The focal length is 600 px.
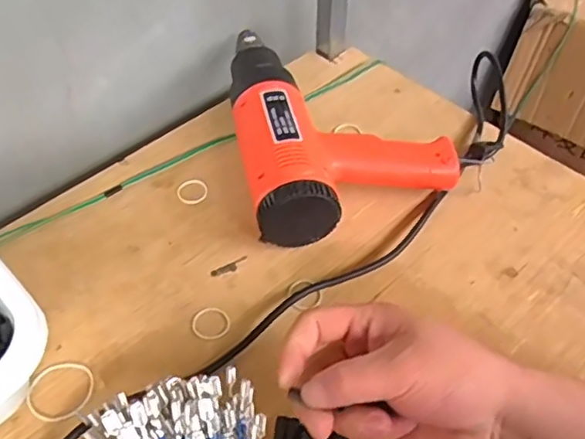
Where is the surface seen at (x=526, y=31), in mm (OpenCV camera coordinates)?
(491, -394, 1254)

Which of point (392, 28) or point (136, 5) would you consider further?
point (392, 28)

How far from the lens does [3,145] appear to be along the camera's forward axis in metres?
0.574

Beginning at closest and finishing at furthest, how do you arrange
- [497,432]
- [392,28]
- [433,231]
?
[497,432], [433,231], [392,28]

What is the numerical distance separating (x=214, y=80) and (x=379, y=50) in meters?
0.336

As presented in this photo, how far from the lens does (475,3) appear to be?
1.127 m

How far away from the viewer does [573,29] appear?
3.928 feet

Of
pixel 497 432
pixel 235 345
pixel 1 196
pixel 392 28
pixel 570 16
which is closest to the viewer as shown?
pixel 497 432

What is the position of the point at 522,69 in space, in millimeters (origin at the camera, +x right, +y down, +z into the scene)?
(492, -320, 1282)

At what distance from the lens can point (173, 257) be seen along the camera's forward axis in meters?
0.525

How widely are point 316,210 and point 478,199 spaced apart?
0.174 m

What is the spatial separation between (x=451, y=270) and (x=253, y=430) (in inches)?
9.75

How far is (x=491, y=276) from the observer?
50.5 centimetres

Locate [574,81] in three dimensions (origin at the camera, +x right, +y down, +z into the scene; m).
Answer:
(0.578, -0.282, 1.225)

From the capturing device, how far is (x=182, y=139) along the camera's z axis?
2.064 ft

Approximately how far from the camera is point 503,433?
34.2 centimetres

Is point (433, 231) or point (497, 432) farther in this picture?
point (433, 231)

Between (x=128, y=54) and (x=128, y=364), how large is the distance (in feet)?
1.044

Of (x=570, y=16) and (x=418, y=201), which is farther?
(x=570, y=16)

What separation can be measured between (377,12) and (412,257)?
0.514m

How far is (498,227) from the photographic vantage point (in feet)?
1.785

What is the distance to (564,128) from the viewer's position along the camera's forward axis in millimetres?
1277

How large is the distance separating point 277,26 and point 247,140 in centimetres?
29.1
